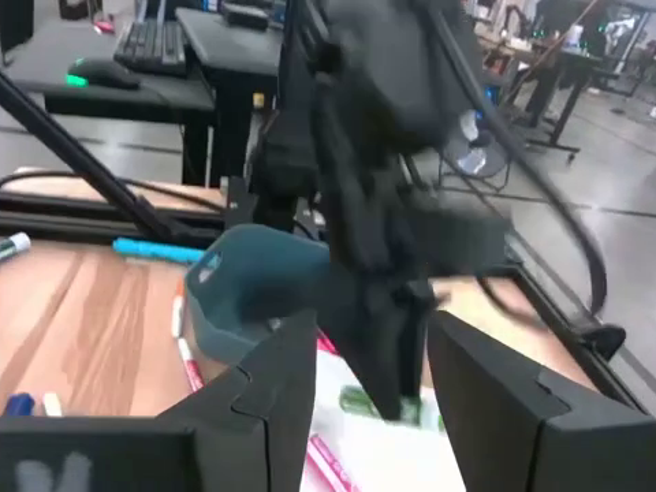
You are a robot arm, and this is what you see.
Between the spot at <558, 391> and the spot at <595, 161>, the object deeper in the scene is the spot at <595, 161>.
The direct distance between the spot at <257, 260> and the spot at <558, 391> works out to forty-two centimetres.
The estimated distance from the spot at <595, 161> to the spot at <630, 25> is one hundred thirty-seven centimetres.
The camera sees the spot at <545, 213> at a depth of three hundred thirty-two centimetres.
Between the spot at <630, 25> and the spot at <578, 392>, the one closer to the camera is the spot at <578, 392>.
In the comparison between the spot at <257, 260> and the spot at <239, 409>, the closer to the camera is the spot at <239, 409>.
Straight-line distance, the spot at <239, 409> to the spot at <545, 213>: three hundred sixty-six centimetres.
